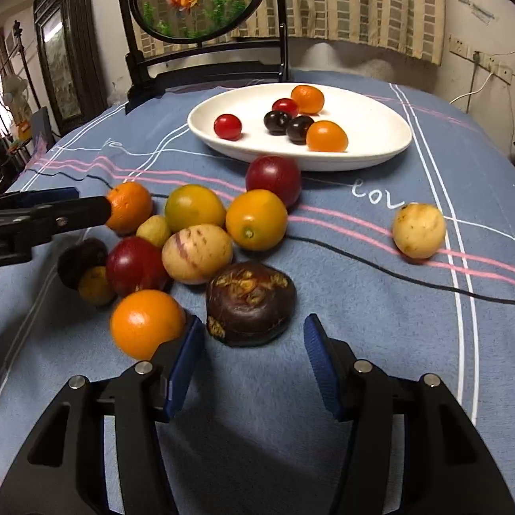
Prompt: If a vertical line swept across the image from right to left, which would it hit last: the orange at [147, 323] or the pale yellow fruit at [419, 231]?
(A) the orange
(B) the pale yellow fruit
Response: (A)

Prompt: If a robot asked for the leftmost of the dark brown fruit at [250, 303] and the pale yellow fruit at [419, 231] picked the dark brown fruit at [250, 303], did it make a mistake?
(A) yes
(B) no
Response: (B)

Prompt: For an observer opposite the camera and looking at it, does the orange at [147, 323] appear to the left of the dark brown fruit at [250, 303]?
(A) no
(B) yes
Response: (A)

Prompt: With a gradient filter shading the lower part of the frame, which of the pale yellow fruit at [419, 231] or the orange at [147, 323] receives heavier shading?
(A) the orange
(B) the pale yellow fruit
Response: (A)

